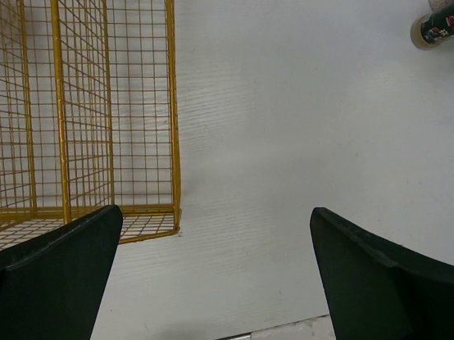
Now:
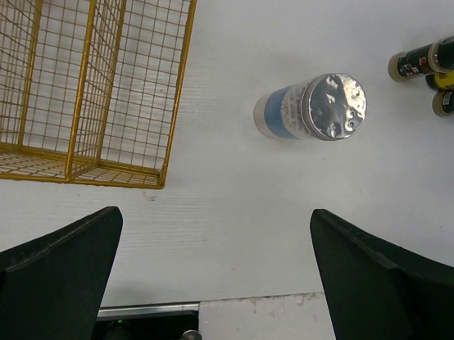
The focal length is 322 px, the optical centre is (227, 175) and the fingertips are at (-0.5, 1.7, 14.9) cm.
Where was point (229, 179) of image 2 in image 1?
[256, 197]
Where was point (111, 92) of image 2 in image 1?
[112, 123]
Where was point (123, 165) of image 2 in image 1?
[139, 208]
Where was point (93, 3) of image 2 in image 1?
[57, 37]
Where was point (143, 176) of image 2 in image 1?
[161, 217]
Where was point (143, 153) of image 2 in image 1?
[157, 187]
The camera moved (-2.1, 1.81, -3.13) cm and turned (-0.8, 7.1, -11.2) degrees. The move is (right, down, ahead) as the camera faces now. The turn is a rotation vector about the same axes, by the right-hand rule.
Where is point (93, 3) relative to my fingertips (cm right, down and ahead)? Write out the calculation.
In image 1: (57, 37)
Lens distortion: small
Corrected for the turn = (57, 37) rotated by (0.8, -7.1, 11.2) degrees = (35, -16)
Shift in x = 35 − 93 = -58 px
Pixels from centre = 35 − 227 = -192 px
Depth = (focal length × move right − pixels from centre × move ahead) ÷ shift = (322 × (-2.1) − (-192) × (-3.13)) ÷ (-58) = (-676.2 − 600.96) ÷ (-58) = -1277.16 ÷ (-58) = 22.0 cm
Right of the camera ≈ -9.3 cm
Down from the camera ≈ -11.9 cm
Offset = (right, down, depth) − fingertips = (-9.3, -11.9, 22.0) − (-0.5, 1.7, 14.9) = (-8.8, -13.6, 7.1) cm
Would closing now pinch that exact spot? no
